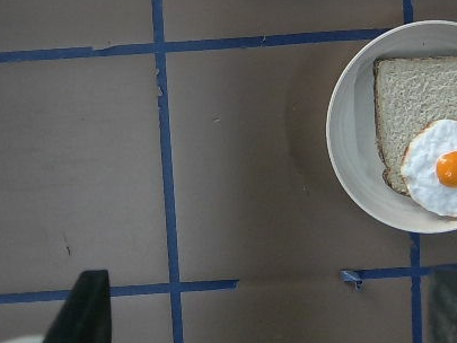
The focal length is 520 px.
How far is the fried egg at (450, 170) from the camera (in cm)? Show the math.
True span ≈ 9.2 cm
Endpoints: (450, 120), (450, 216)
Span in the image = 216 - 120 = 96 px
Depth = focal length · true span / span in the image = 520 · 9.2 / 96 = 49.8 cm
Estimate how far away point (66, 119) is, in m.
0.510
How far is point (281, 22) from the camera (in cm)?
50.5
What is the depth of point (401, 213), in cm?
50.2
